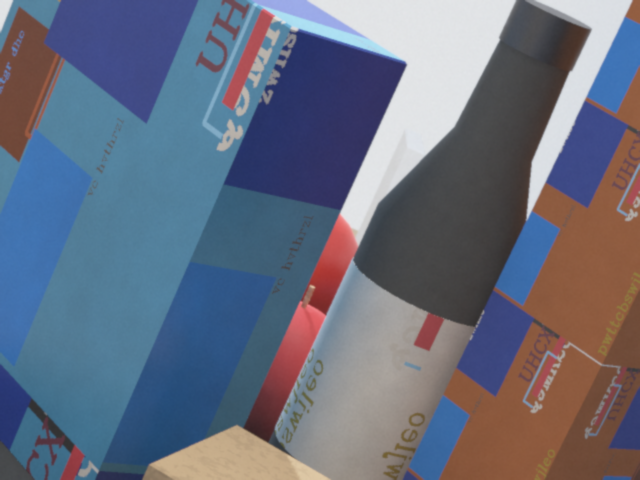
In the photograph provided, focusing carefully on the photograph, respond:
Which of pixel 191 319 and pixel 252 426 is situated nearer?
pixel 191 319

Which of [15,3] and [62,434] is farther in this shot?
[15,3]

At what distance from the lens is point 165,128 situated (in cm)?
65.2

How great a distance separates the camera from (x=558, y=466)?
0.650 metres

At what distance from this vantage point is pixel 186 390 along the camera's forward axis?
65.8 cm

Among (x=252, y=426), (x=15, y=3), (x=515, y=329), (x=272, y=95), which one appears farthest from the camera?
(x=252, y=426)

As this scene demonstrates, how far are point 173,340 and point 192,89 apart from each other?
88mm

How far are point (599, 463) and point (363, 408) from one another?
89 mm

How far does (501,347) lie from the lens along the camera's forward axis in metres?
0.668

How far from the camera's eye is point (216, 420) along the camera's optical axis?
0.674m

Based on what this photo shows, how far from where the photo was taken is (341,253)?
3.102 ft

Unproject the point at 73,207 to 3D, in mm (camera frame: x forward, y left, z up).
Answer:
(686, 92, 12)

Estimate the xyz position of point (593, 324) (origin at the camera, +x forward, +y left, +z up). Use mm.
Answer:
(642, -96, -30)

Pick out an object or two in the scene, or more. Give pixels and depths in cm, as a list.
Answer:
- bottle (429, 265): 66.9 cm

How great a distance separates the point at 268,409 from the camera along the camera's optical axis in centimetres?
78.2

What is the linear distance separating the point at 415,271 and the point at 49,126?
15.3cm

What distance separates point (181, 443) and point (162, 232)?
81 mm

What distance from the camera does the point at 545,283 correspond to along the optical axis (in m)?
0.657
